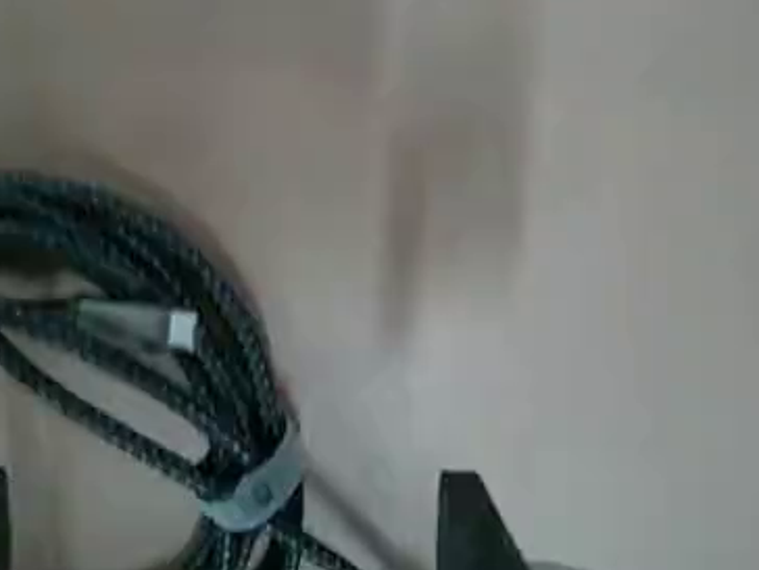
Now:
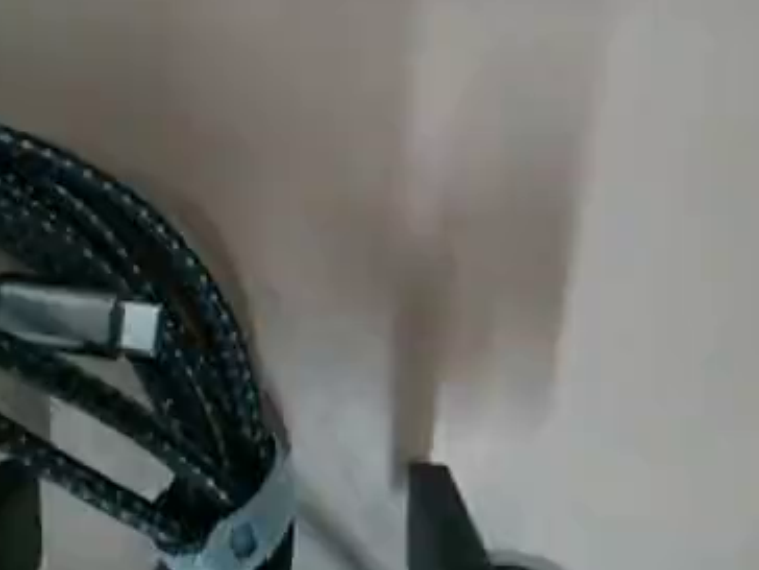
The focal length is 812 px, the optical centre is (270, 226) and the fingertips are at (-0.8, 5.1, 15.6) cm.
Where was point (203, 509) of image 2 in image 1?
[231, 466]
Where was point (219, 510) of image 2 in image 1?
[244, 467]
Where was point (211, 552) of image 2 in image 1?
[238, 500]
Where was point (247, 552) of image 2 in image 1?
[265, 500]
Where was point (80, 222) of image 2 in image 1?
[134, 254]
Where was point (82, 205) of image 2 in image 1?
[136, 242]
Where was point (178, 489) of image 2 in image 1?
[212, 452]
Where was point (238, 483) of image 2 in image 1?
[257, 448]
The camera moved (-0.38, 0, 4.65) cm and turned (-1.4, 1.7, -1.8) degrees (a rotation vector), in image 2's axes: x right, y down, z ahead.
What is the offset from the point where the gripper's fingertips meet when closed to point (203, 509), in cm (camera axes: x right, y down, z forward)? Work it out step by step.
In image 1: (231, 466)
Lens distortion: small
Without the rotation = (231, 466) rotated by (1.4, -1.7, 1.8) degrees = (200, 443)
Disparity in y = 443 - 509 = -66 px
Pixels from centre = 443 - 226 = 217 px
Depth = (focal length × move down - pixels from centre × move ahead) / disparity = (812 × 0 - 217 × 4.65) / (-66) = (0 - 1009.05) / (-66) = -1009.05 / (-66) = 15.3 cm
Right of the camera = (x - centre x) × depth / focal length = (203 - 270) × 15.3 / 812 = -1.3 cm
Down from the camera = (y - centre y) × depth / focal length = (509 - 226) × 15.3 / 812 = 5.3 cm
From the fingertips = (right, down, depth) - fingertips = (-1.3, 5.3, 15.3) - (-0.8, 5.1, 15.6) = (-0.5, 0.2, -0.3) cm
Would the fingertips close on that exact spot? yes
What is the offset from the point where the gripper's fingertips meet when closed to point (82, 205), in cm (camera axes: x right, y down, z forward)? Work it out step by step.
In image 1: (136, 242)
Lens distortion: small
Without the rotation = (136, 242) rotated by (1.4, -1.7, 1.8) degrees = (111, 218)
Disparity in x = 111 - 82 = 29 px
Pixels from centre = 111 - 270 = -159 px
Depth = (focal length × move right - pixels from centre × move ahead) / disparity = (812 × (-0.38) - (-159) × 4.65) / 29 = (-308.56 - (-739.35)) / 29 = 430.79 / 29 = 14.9 cm
Right of the camera = (x - centre x) × depth / focal length = (82 - 270) × 14.9 / 812 = -3.4 cm
Down from the camera = (y - centre y) × depth / focal length = (205 - 226) × 14.9 / 812 = -0.4 cm
From the fingertips = (right, down, depth) - fingertips = (-3.4, -0.4, 14.9) - (-0.8, 5.1, 15.6) = (-2.6, -5.5, -0.7) cm
Would the fingertips close on that exact spot? no
